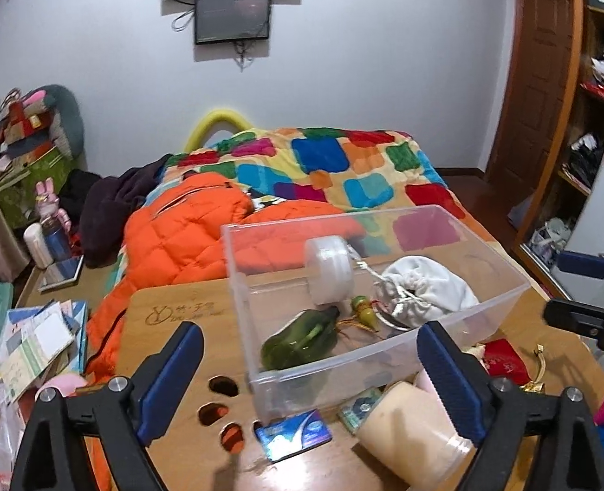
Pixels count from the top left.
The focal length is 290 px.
The distance between the lens and the spot at x=403, y=227 is 32.7 cm.
Of the spot at x=459, y=364 and the spot at x=328, y=78, the shallower in depth is the spot at x=459, y=364.
Measured in 3D, the distance from the spot at x=403, y=227 to the spot at x=340, y=174 is 51.6 cm.
The estimated distance from the spot at x=178, y=47 to the spot at x=328, y=78 is 90.6 cm.
In this image, the depth of the spot at x=400, y=345 is roughly 16.4 cm.
